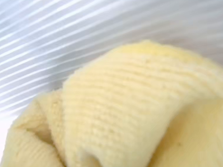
camera range to point (42,9):
79 millimeters
point (25,51) depth (from camera):
91 millimeters
point (25,51) distance from point (85,0):
39 millimeters
